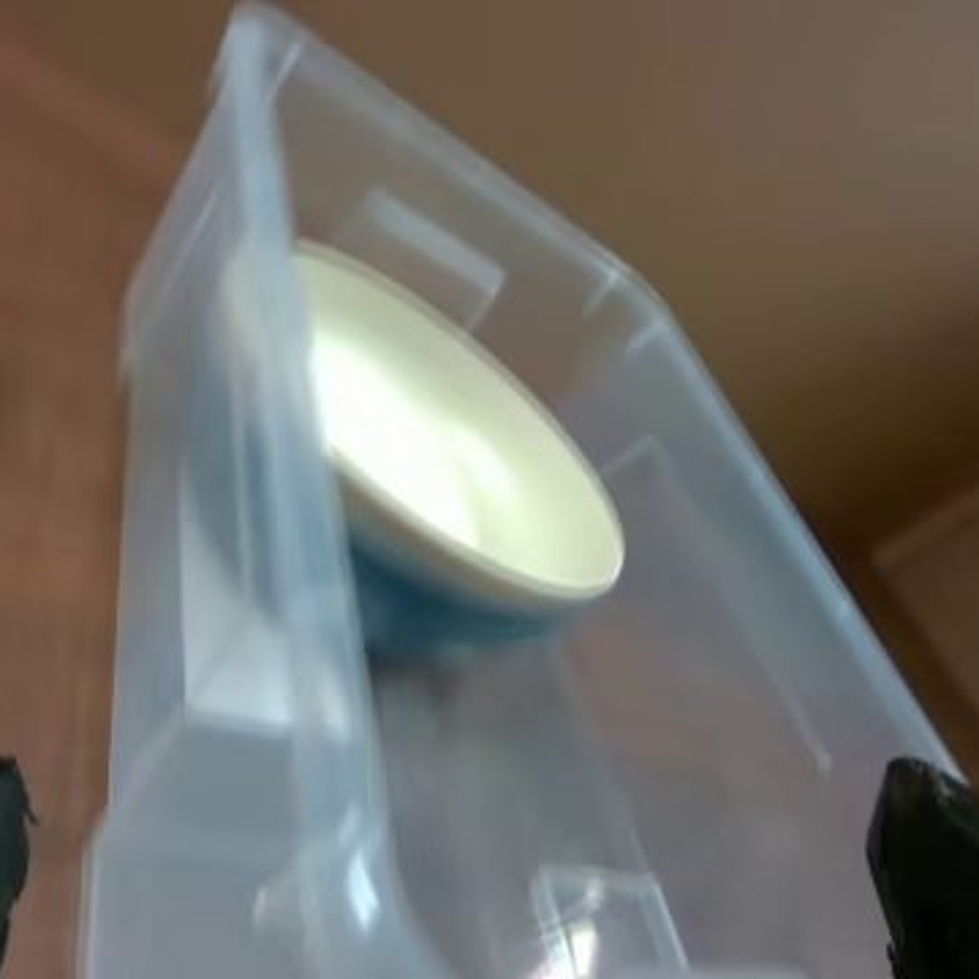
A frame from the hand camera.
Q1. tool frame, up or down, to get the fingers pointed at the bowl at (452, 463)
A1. Down.

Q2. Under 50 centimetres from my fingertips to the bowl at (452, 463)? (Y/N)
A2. Y.

